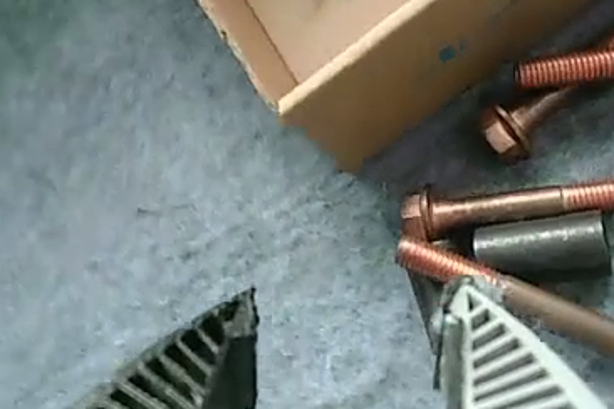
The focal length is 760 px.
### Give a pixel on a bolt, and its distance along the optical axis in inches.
(551, 314), 7.7 in

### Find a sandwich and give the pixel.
Not in view.

